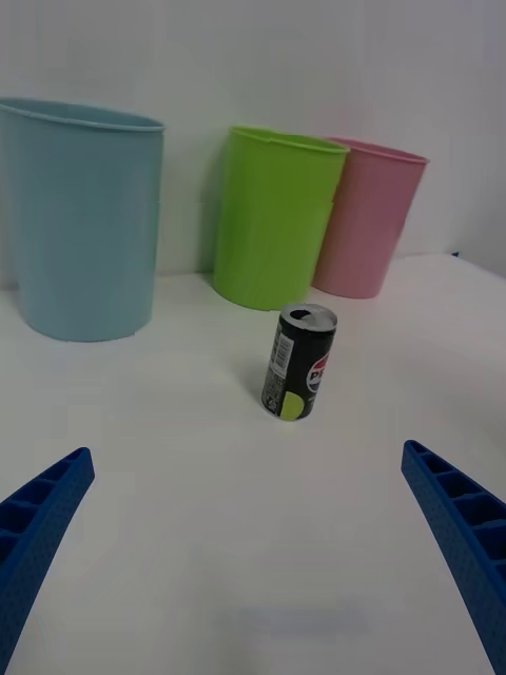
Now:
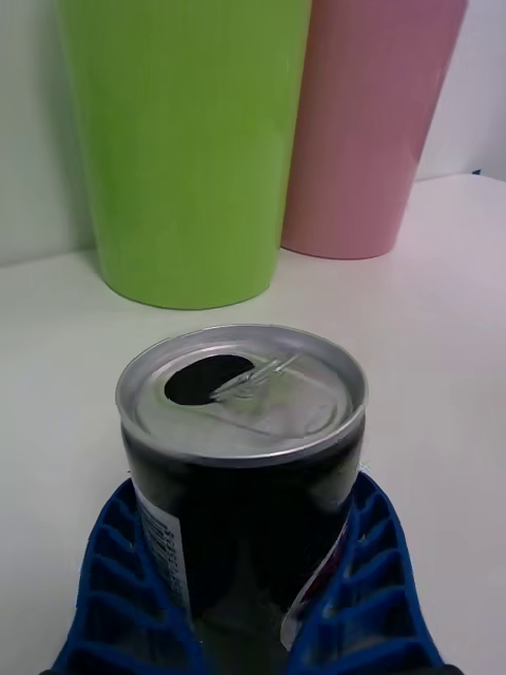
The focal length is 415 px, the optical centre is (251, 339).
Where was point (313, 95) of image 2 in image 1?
[339, 209]
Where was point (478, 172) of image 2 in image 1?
[456, 254]
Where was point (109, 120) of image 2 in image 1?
[244, 217]
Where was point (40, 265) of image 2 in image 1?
[180, 277]
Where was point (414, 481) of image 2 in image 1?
[358, 384]
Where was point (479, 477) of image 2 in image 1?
[386, 388]
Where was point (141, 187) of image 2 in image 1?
[252, 247]
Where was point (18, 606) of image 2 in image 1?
[210, 389]
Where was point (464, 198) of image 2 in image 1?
[437, 271]
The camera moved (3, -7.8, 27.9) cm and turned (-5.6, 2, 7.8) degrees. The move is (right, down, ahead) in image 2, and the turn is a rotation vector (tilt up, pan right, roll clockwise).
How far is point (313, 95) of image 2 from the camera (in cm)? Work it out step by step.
In image 1: (339, 209)
Lens distortion: small
Corrected for the turn = (339, 209) rotated by (5.6, -2, -7.8) degrees = (305, 154)
Disparity in y = 154 - 95 = 59 px
Pixels from centre = 154 - 339 = -185 px
Depth = (focal length × move down - pixels from centre × move ahead) / disparity = (415 × (-7.8) - (-185) × 27.9) / 59 = (-3237 - (-5161.5)) / 59 = 1924.5 / 59 = 32.6 cm
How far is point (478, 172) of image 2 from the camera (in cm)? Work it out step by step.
In image 1: (456, 254)
Lens distortion: small
Corrected for the turn = (456, 254) rotated by (5.6, -2, -7.8) degrees = (428, 186)
Disparity in x = 428 - 478 = -50 px
Pixels from centre = 428 - 251 = 177 px
Depth = (focal length × move right - pixels from centre × move ahead) / disparity = (415 × 3 - 177 × 27.9) / (-50) = (1245 - 4938.3) / (-50) = -3693.3 / (-50) = 73.9 cm
